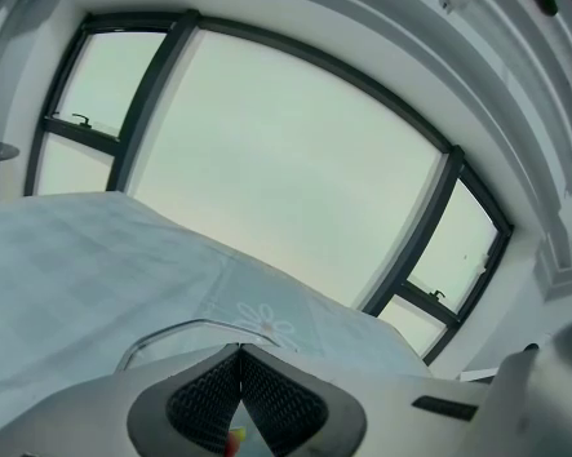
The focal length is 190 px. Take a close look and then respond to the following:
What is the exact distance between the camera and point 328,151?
1006 mm

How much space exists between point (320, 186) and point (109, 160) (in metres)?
1.227

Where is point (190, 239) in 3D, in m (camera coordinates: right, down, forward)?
(-0.304, 0.032, 0.575)

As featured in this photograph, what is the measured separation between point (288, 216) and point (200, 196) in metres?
0.480

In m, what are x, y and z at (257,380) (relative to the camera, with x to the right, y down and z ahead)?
(-0.011, 0.076, 0.081)

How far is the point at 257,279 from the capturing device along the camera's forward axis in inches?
22.33

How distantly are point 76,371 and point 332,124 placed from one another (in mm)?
1209

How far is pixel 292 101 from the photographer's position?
3.093ft

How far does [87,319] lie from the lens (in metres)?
0.147

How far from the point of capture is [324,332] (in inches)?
18.72

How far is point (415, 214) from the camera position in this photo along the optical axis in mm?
1113

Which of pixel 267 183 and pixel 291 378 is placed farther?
pixel 267 183

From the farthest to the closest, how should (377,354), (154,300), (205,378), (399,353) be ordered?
1. (399,353)
2. (377,354)
3. (154,300)
4. (205,378)

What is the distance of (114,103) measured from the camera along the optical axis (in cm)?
80.1

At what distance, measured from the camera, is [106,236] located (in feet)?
1.054

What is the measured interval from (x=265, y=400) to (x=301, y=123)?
109.1 centimetres

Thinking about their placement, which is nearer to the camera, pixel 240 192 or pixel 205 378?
pixel 205 378

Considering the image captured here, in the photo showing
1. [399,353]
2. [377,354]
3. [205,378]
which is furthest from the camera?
[399,353]

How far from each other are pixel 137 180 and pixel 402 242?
1.587 metres

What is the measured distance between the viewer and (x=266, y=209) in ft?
3.356

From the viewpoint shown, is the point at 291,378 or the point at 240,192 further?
the point at 240,192

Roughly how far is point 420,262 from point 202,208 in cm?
134.0

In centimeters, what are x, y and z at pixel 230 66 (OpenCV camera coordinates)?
(-24.7, -88.1, 87.3)
